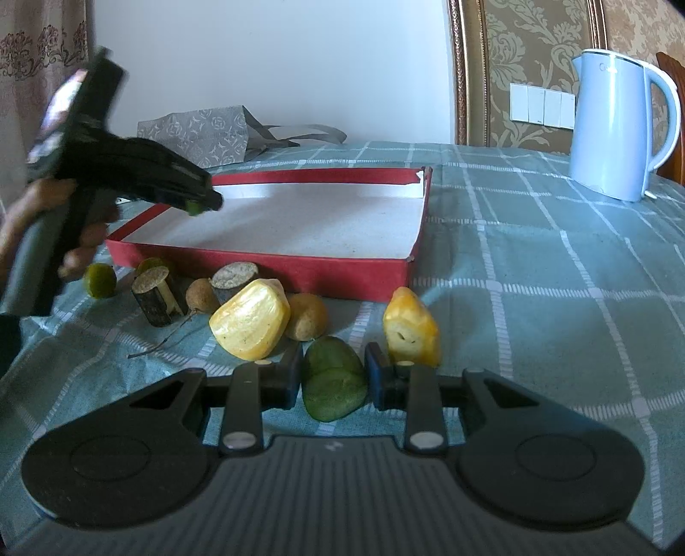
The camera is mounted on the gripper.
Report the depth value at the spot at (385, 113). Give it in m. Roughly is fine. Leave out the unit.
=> 0.75
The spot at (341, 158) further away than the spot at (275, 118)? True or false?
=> false
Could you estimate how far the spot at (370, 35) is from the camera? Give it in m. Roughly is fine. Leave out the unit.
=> 0.64
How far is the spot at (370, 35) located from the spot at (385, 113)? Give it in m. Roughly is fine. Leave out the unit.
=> 0.22
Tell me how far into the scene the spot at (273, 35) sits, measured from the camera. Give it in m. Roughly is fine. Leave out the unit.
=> 0.69
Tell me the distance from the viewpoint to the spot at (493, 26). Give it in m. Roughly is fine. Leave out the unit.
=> 0.48
